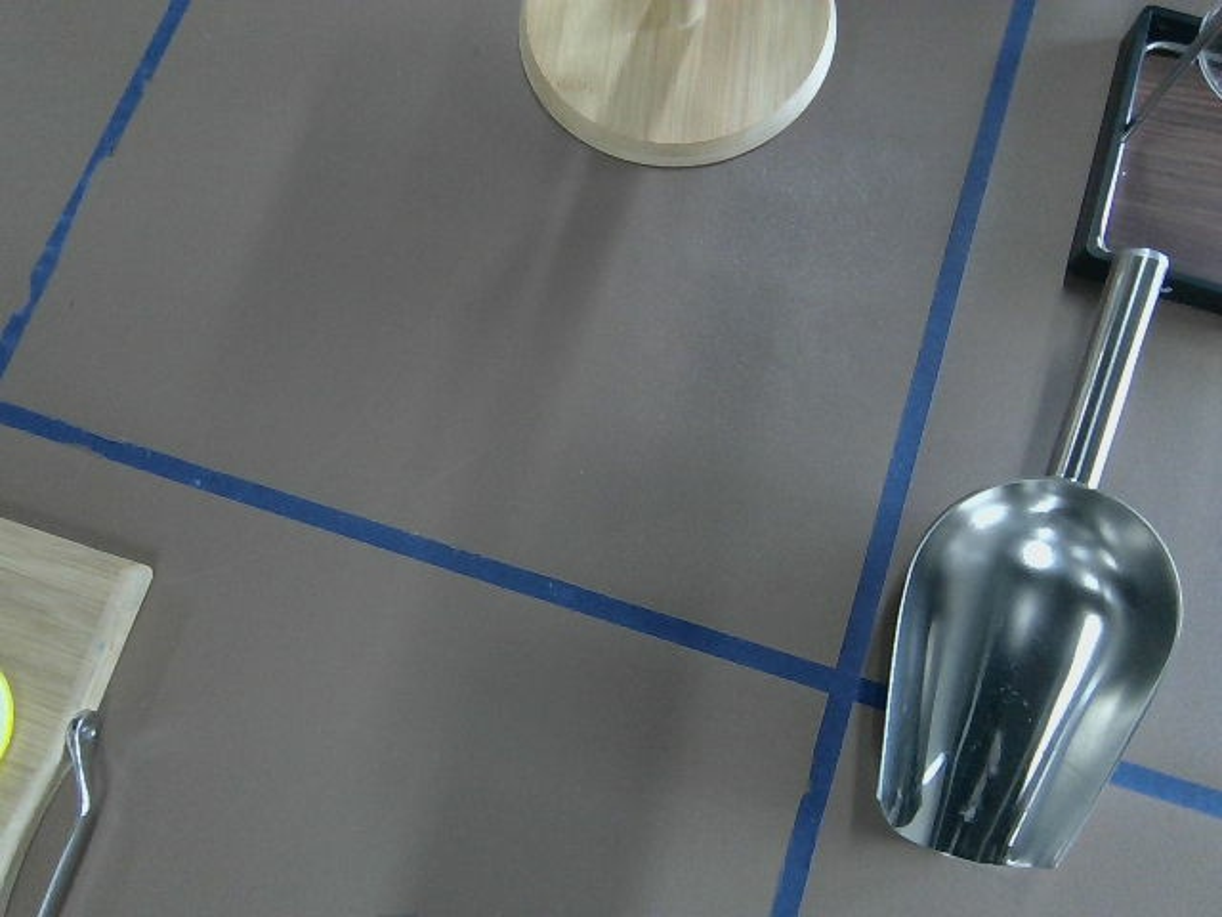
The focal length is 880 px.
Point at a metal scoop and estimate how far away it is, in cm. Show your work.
Location: (1037, 629)
Edges: (948, 511), (1179, 606)
Apparent size = sqrt((1179 - 948)**2 + (606 - 511)**2) = 250 px
Real size ~ 8.7 cm
Depth = focal length * real size / apparent size = 880 * 8.7 / 250 = 30.6 cm
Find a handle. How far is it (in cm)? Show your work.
Location: (1138, 268)
Edges: (1074, 480), (1144, 250)
Apparent size = sqrt((1144 - 1074)**2 + (480 - 250)**2) = 240 px
Real size ~ 8.9 cm
Depth = focal length * real size / apparent size = 880 * 8.9 / 240 = 32.6 cm
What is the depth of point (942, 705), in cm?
33.2
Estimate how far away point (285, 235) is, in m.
0.409
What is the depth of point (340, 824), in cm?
35.0
